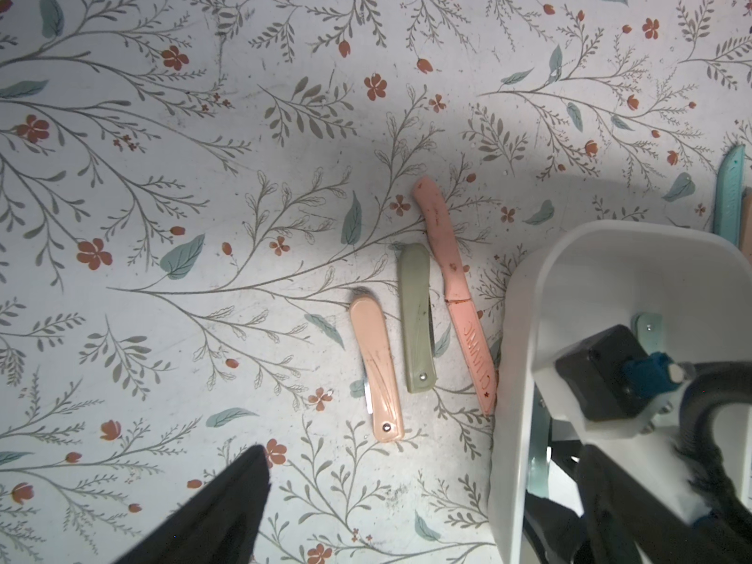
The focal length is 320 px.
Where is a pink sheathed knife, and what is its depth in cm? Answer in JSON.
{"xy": [441, 236], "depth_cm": 22.7}
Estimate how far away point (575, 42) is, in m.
0.253
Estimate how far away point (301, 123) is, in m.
0.219
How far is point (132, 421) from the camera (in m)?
0.204
